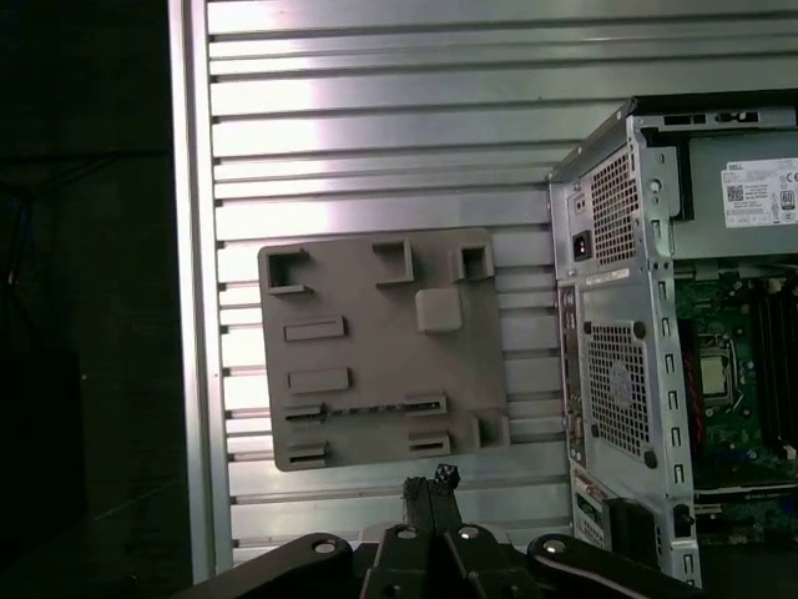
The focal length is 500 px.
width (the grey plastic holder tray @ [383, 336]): 8.5 inches.
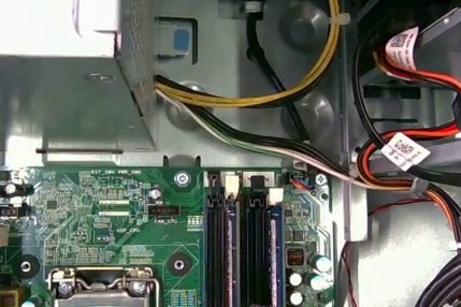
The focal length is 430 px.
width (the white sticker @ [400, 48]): 0.5 inches.
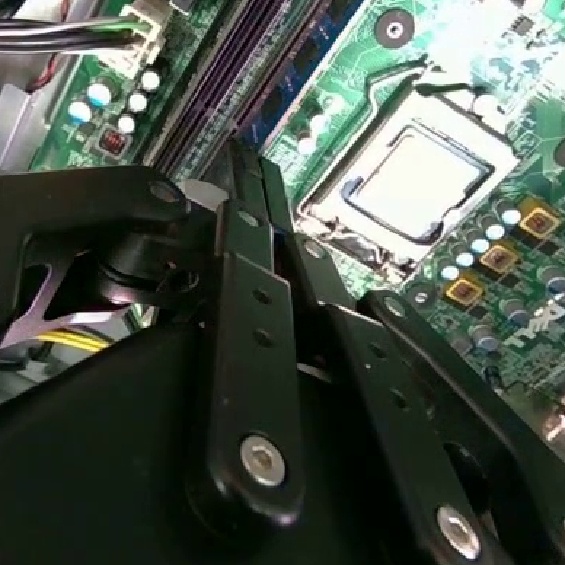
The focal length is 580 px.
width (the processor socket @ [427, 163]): 2.3 inches.
